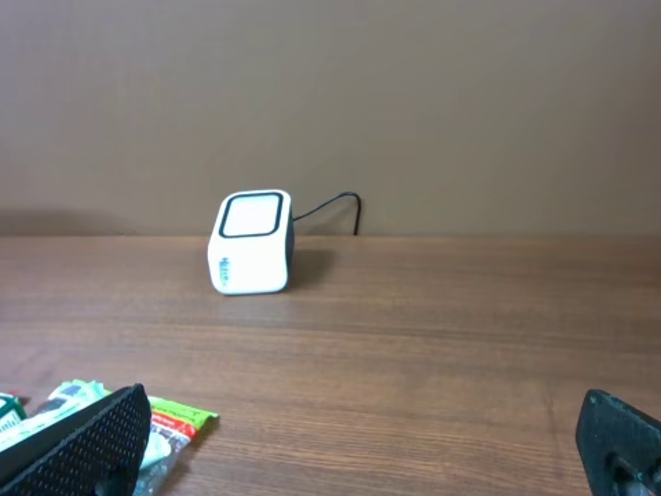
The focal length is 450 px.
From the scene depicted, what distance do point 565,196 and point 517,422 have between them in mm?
350

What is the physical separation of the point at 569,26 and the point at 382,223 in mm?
326

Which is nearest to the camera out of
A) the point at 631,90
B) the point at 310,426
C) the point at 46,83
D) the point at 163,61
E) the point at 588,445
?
the point at 588,445

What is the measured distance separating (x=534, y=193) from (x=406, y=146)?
0.18 m

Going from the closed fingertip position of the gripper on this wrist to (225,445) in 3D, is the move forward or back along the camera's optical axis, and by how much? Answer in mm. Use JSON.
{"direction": "forward", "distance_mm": 233}

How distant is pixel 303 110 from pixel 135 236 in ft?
1.18

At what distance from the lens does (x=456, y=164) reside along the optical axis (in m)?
0.57

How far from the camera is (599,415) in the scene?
83mm

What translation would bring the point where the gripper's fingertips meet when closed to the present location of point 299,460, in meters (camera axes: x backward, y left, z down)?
(-0.213, 0.028, 0.111)

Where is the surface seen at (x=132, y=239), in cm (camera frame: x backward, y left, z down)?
(-72.3, 30.8, -1.4)

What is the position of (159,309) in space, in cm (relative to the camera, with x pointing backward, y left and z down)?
(-51.7, 19.1, 6.9)

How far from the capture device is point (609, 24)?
45.7cm

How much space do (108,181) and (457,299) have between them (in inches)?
22.03

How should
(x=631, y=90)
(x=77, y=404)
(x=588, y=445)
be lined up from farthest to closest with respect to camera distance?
(x=631, y=90)
(x=77, y=404)
(x=588, y=445)

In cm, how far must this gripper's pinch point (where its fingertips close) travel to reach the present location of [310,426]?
26.0

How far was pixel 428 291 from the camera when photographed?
0.49m

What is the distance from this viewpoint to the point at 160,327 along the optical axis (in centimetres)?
48.3

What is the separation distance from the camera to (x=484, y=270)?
1.683 ft

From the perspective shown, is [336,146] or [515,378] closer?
[515,378]

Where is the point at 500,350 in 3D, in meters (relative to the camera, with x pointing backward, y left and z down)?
(-0.384, -0.150, 0.091)

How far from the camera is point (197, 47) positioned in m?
0.58

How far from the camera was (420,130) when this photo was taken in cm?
56.0

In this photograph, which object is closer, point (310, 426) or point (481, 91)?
point (310, 426)

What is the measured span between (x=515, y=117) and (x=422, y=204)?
0.16m

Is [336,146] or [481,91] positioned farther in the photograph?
[336,146]

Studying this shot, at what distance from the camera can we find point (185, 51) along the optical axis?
1.934 ft

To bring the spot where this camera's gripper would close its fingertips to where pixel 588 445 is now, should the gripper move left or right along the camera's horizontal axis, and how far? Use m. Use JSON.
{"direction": "right", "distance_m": 0.046}
